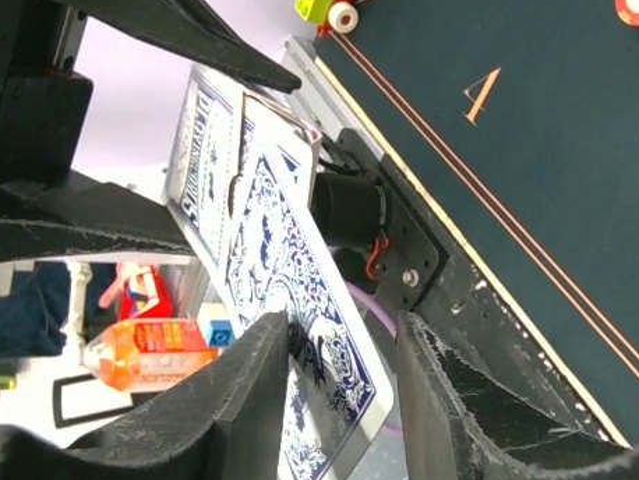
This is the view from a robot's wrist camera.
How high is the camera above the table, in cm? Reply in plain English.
It's 31.2cm up.
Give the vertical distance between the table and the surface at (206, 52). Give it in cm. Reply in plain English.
It's 25.0cm up.
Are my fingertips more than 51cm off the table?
no
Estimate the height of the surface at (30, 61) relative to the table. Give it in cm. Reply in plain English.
Its height is 29.9cm.
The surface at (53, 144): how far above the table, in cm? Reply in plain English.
It's 28.9cm up.
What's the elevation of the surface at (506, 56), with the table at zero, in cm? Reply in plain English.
Its height is 0.0cm.
